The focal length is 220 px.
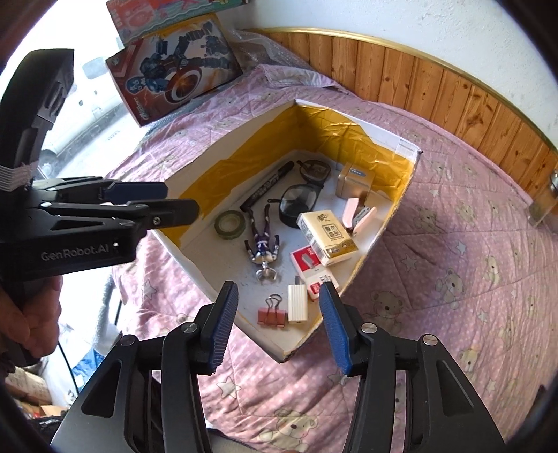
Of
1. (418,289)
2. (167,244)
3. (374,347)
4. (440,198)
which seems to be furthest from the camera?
(440,198)

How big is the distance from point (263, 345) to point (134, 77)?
2.676ft

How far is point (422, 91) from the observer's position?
420 millimetres

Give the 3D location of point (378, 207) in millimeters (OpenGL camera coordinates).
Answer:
(167, 37, -322)

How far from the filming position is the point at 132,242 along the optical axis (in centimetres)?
8.0

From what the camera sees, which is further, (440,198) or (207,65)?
(207,65)

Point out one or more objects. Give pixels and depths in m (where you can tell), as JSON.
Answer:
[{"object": "tissue pack", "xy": [326, 237], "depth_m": 0.262}, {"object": "white ribbed case", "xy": [297, 302], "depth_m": 0.241}, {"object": "pink stapler", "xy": [359, 216], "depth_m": 0.297}, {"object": "white box", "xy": [195, 260]}, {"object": "binder clip", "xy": [272, 314], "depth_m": 0.250}, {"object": "tape roll", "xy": [229, 225], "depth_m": 0.321}]

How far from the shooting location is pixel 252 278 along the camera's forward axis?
279 millimetres

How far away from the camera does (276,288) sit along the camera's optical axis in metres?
0.270

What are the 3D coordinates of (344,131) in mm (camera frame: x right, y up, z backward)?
(109, 158, -307)

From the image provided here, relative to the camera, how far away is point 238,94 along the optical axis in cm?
59.6

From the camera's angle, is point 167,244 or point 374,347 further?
point 167,244

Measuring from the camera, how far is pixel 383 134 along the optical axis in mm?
262

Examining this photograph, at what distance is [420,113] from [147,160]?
0.797 m

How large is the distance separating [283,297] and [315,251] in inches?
2.79

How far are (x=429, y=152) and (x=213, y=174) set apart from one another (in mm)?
502

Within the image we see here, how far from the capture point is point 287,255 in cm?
29.5

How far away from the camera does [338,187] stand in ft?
1.069
